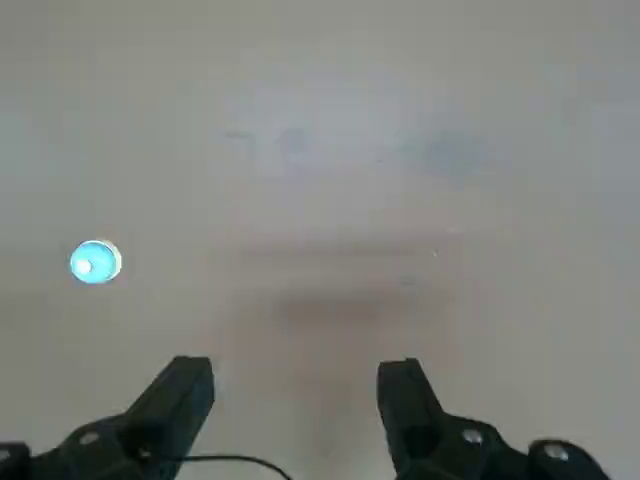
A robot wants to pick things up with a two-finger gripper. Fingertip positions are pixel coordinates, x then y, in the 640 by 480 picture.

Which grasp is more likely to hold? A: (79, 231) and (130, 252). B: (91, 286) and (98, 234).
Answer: B

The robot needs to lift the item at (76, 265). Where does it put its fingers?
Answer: [[85, 235], [109, 286]]

